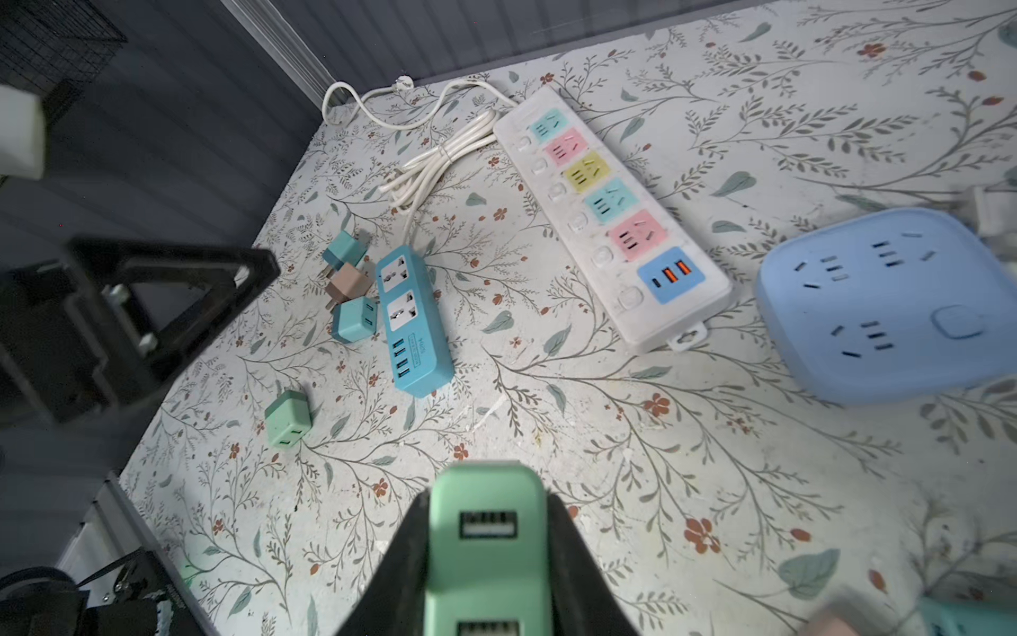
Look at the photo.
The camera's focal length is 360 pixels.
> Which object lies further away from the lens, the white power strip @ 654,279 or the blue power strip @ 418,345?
blue power strip
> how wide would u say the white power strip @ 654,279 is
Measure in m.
0.078
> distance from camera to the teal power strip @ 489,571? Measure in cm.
7.4
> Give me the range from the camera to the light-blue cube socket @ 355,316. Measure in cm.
40.3
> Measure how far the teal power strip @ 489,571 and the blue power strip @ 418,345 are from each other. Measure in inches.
10.7
